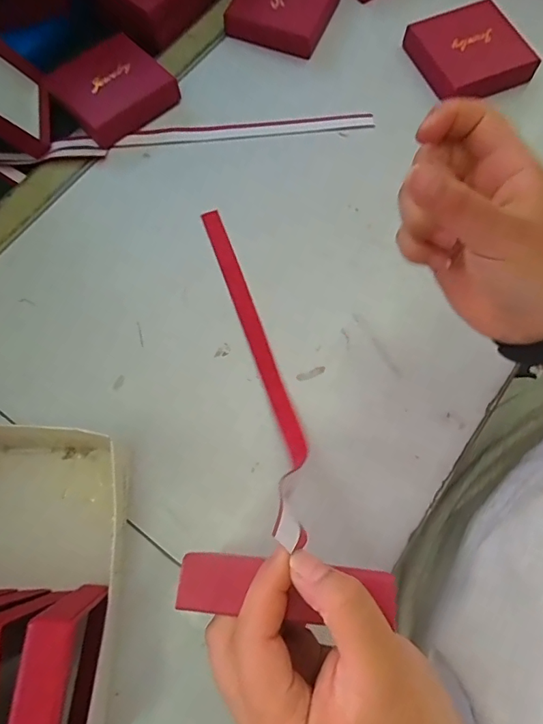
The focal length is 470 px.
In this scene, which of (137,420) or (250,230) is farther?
(250,230)

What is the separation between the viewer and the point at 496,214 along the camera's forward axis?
0.21 m

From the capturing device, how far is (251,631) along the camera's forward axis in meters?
0.17

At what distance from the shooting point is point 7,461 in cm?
34.1

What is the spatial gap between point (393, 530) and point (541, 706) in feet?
0.41

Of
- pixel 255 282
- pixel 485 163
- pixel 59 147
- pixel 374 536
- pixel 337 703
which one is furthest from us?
pixel 59 147

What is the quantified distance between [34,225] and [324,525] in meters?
0.34

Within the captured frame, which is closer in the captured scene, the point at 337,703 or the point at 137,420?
the point at 337,703

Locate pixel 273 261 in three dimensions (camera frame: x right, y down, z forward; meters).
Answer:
(0.001, -0.083, 0.390)

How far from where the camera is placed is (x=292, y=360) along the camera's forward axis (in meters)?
0.36

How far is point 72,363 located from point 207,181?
194 mm

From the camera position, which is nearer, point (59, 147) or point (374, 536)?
point (374, 536)

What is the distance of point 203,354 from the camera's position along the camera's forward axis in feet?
1.21

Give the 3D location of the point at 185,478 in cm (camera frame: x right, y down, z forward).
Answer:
(-6.1, 8.3, 33.7)

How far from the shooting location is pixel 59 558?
1.039ft

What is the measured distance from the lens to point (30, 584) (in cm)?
31.2

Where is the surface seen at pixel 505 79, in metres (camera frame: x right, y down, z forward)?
(0.210, -0.255, 0.427)

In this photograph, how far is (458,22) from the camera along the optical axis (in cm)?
44.4

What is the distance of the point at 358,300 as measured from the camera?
0.38 m

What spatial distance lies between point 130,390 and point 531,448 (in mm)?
317

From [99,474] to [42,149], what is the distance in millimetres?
300

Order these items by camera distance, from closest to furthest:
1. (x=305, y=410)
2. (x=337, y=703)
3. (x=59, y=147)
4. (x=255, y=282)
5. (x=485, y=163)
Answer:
(x=337, y=703), (x=485, y=163), (x=305, y=410), (x=255, y=282), (x=59, y=147)

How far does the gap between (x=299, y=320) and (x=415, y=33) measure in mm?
307
